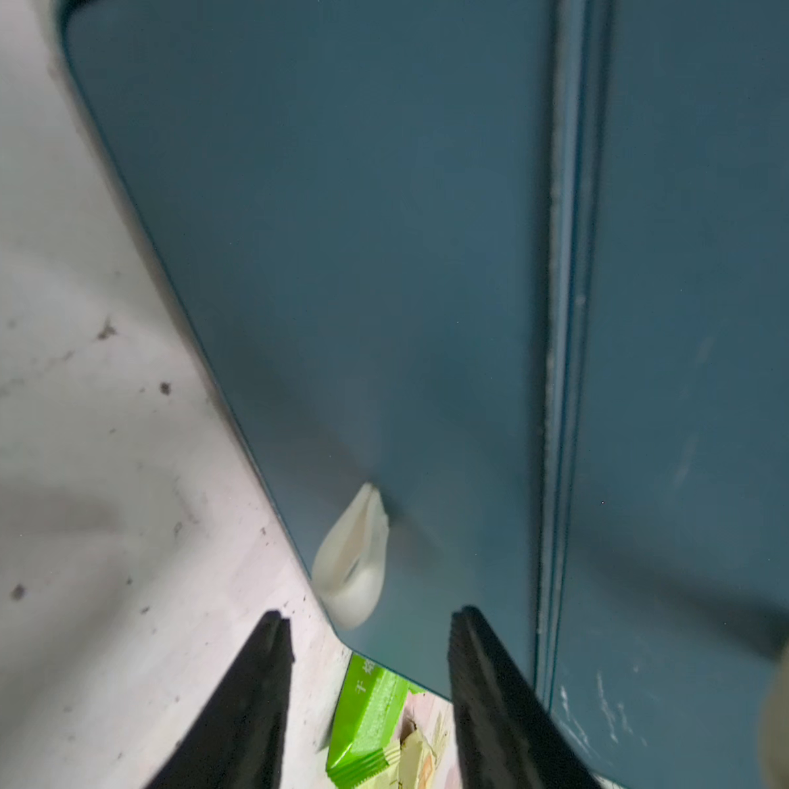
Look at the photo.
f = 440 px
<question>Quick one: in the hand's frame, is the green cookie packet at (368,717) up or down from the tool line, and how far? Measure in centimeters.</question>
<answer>down: 10.5</answer>
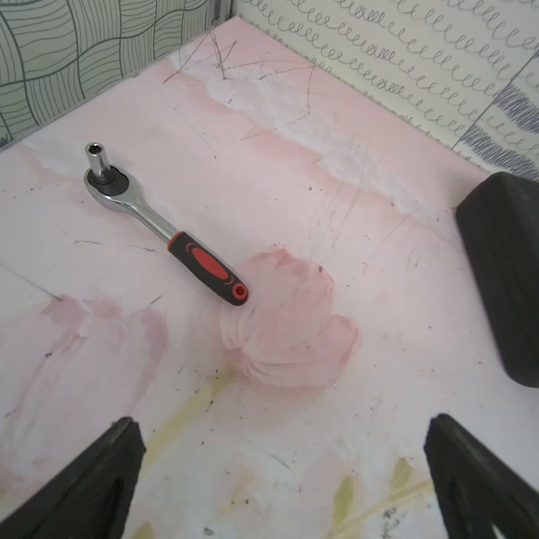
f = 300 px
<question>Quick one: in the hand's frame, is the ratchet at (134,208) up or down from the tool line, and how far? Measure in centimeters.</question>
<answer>up: 1.9</answer>
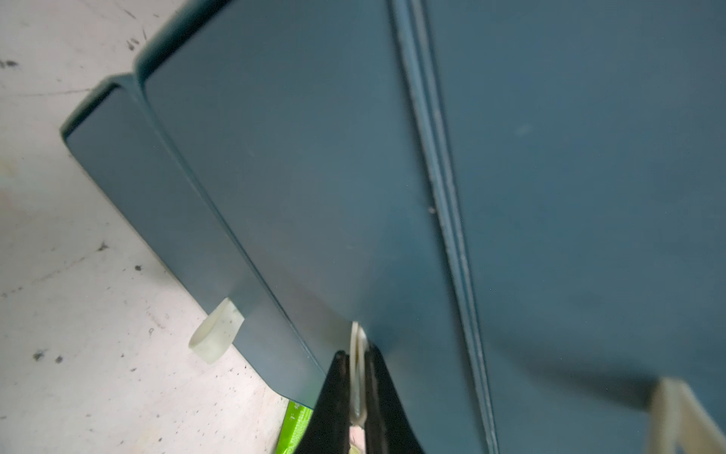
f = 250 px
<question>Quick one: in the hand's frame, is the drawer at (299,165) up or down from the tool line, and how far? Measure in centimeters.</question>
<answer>up: 7.2</answer>
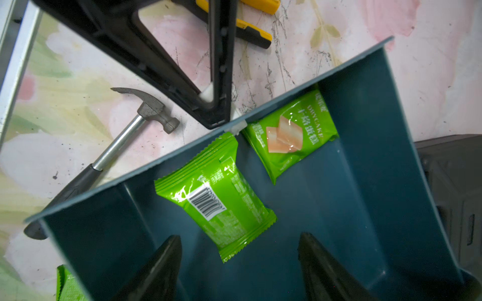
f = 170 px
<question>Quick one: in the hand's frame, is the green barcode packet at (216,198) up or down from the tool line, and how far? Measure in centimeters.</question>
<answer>up: 1.6</answer>
